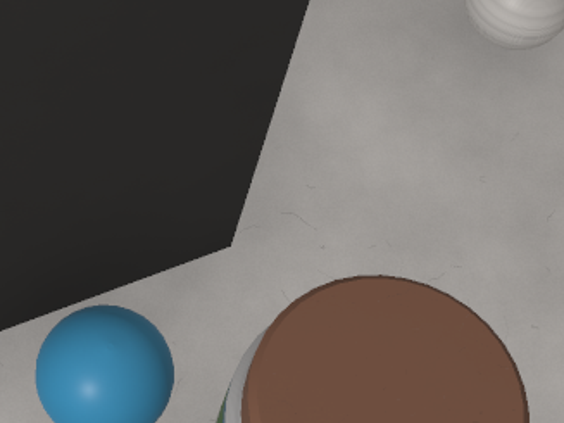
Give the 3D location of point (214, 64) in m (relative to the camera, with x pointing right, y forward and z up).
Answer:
(-0.018, 0.422, 0.038)

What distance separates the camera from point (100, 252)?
491 mm

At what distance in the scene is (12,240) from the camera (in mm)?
455

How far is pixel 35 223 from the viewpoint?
0.452 metres

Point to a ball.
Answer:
(104,373)

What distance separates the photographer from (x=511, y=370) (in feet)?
1.319

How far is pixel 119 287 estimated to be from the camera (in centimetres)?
52.6

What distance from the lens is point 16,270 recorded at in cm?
47.3

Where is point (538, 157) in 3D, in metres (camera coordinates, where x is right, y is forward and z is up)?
(0.091, 0.579, 0.019)

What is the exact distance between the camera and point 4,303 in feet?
1.607

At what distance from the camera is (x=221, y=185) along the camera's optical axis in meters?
0.490
